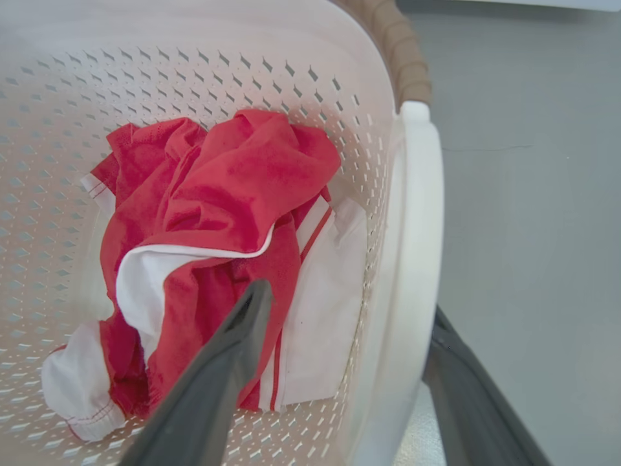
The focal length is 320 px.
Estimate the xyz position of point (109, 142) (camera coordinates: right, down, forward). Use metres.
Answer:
(-0.158, -0.072, 0.266)

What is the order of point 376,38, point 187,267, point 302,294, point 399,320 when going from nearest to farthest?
point 399,320
point 376,38
point 187,267
point 302,294

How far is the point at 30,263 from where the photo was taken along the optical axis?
226 millimetres

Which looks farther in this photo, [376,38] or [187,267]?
[187,267]

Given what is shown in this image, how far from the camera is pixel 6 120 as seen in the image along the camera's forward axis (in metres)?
0.201

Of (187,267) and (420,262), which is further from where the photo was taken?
(187,267)

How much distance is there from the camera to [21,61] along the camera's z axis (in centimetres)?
19.5

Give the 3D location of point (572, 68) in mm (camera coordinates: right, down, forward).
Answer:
(183, -116, 215)

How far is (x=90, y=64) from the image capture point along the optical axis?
8.34 inches

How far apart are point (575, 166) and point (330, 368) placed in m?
0.215

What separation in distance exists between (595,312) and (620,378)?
4.3 centimetres

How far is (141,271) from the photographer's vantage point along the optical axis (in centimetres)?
17.1

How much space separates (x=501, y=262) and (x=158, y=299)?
0.702 feet

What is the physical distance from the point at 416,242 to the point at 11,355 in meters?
0.253

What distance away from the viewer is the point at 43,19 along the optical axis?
0.184m

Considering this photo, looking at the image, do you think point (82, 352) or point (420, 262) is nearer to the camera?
point (420, 262)

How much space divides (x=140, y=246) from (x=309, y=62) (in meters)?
0.127

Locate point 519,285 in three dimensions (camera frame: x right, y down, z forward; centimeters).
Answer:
(14.0, 3.4, 20.2)

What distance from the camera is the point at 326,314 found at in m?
0.215

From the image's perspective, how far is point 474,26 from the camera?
0.796 ft

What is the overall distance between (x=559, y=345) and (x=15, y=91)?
371mm

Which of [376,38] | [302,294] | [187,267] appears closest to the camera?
[376,38]

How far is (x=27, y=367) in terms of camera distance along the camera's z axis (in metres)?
0.195
